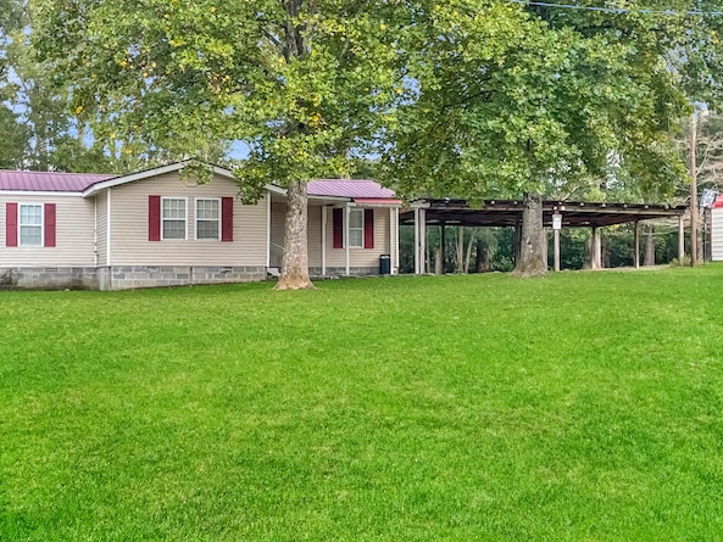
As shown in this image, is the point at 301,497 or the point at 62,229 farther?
the point at 62,229

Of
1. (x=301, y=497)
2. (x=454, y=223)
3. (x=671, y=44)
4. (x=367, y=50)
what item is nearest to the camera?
(x=301, y=497)

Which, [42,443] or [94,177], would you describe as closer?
[42,443]

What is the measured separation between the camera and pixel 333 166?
1264 cm

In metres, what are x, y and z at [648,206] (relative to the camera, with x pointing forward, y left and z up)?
(24.64, -9.86, 2.22)

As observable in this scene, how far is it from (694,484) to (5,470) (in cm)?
460

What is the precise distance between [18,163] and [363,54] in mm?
24889

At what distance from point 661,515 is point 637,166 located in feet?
49.0

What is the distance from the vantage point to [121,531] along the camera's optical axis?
4.12 m

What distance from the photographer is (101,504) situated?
4412 mm

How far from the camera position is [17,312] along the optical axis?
1119 centimetres

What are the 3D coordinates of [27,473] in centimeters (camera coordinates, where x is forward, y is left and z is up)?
(479, 222, -135)

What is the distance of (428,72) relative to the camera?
1314 cm

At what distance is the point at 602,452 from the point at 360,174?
3063 cm

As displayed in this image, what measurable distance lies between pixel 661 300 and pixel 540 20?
21.1 feet

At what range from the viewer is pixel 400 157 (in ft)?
54.3

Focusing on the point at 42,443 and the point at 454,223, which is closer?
the point at 42,443

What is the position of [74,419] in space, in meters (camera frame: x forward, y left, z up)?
(5.71, 2.27, -1.18)

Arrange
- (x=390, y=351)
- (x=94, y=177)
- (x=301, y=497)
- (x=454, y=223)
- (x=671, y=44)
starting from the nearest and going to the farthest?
(x=301, y=497) → (x=390, y=351) → (x=671, y=44) → (x=94, y=177) → (x=454, y=223)

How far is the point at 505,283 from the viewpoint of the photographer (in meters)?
14.8

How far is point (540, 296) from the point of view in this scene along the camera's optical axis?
37.8 ft

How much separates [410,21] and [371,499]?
36.9 ft

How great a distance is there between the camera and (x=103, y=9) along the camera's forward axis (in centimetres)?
1229
